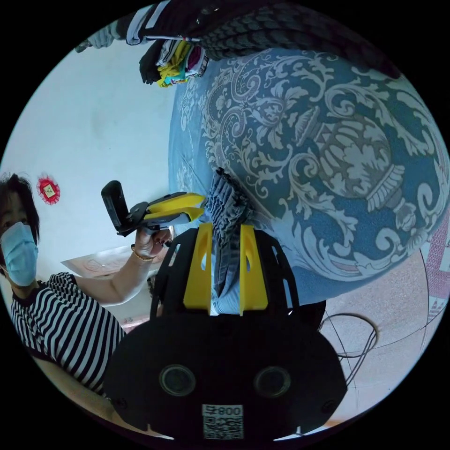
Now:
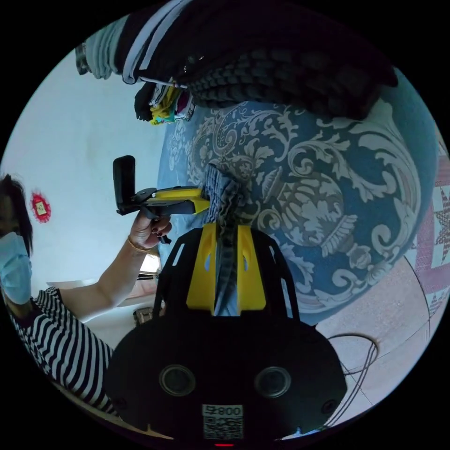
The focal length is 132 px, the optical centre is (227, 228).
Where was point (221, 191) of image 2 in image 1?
moved
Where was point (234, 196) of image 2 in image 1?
moved
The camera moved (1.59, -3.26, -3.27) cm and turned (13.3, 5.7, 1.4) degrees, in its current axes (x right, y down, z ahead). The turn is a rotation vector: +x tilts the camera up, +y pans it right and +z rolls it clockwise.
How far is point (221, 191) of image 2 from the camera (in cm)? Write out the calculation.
In image 1: it moved, so can't triangulate
Depth ~ 19.5 cm
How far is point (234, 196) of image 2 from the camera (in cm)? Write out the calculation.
In image 1: it moved, so can't triangulate
Depth ~ 20.1 cm
